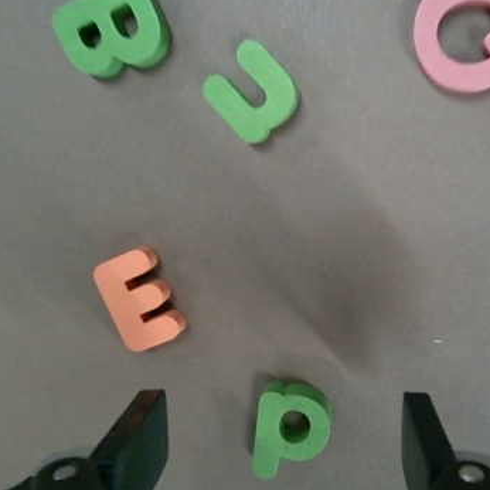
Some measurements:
Is the hand placed to the left of the green letter at column 91, row 30?
(1) Yes
(2) No
Answer: (2)
Can you say whether the gripper must move left to come in line with the orange letter at column 135, row 305, which is not moving?
(1) No
(2) Yes
Answer: (2)
would the gripper's fingertips end up beyond the green letter at column 91, row 30 after going 3 cm forward?
(1) No
(2) Yes
Answer: (2)
To drag the orange letter at column 135, row 305 across to the green letter at column 91, row 30, does it go up or down in the image?
(1) up
(2) down
Answer: (1)
